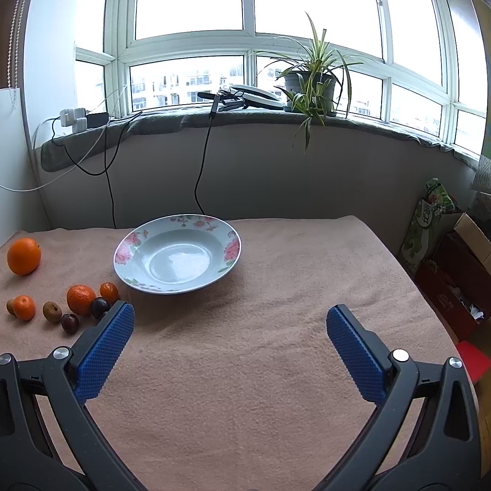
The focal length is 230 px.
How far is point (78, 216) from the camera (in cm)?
55.0
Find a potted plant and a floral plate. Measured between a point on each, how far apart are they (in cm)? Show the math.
Potted plant: at (310, 85), depth ≈ 34.3 cm
Floral plate: at (233, 241), depth ≈ 32.1 cm
Gap across the image ≈ 32.2 cm
Depth gap = 34.3 − 32.1 = 2.2 cm
Distance = √(gap across the image² + depth gap²) = √(32.2² + 2.2²) = 32.3 cm
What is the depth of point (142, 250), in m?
0.333
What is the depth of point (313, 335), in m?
0.217
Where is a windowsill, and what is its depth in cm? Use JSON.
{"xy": [189, 121], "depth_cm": 44.8}
